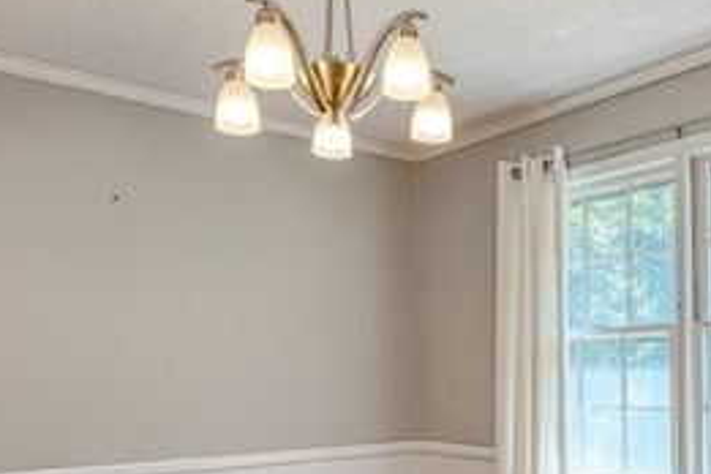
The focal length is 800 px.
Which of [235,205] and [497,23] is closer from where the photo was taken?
[497,23]

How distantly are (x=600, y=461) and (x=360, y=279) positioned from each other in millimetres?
1646

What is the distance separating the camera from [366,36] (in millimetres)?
3217

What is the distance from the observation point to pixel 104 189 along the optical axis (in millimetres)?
3748

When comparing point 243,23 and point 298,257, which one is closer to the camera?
point 243,23

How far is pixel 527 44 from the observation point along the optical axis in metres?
3.27

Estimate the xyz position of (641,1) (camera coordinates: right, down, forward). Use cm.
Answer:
(101, -81, 285)

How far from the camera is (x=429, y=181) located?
15.3ft

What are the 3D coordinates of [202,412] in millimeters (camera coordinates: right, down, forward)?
(-706, 842, 3822)

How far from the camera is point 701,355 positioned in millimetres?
3071

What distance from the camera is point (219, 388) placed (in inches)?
153

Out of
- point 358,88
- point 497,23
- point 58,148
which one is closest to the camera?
point 358,88

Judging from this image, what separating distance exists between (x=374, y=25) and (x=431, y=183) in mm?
1620

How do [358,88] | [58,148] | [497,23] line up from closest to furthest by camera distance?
[358,88] → [497,23] → [58,148]

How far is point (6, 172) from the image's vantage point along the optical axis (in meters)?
3.54

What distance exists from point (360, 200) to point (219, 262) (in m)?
0.91

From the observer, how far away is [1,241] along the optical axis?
3479 millimetres

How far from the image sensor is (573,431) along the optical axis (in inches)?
141

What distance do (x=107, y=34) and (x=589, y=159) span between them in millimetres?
2044

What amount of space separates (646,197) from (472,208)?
42.5 inches

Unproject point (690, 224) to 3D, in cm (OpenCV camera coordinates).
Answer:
(137, -5, 317)

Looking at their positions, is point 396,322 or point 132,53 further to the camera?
point 396,322

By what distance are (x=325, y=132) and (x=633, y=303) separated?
6.12ft
